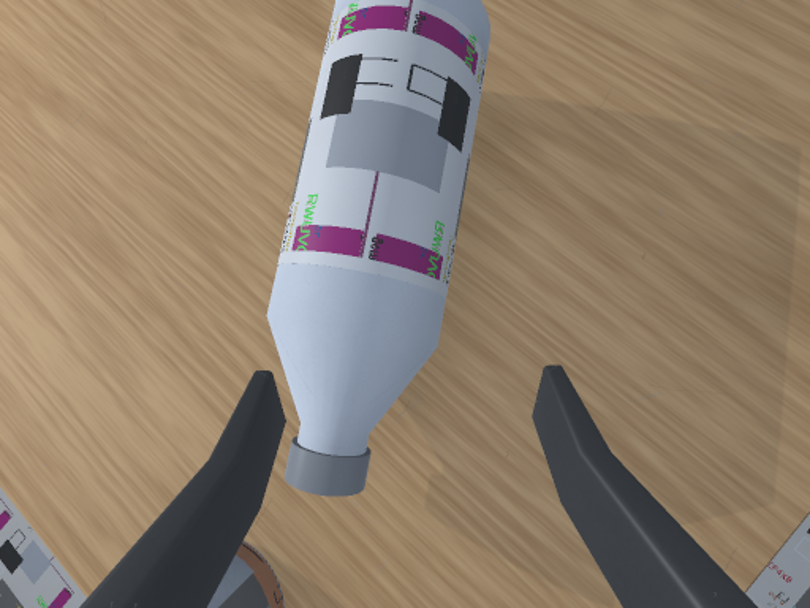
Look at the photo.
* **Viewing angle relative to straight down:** 11°
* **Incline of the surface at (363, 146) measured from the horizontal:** 1°
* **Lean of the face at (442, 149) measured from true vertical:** 41°
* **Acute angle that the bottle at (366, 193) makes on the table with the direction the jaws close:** 79°
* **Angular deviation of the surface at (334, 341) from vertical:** 61°
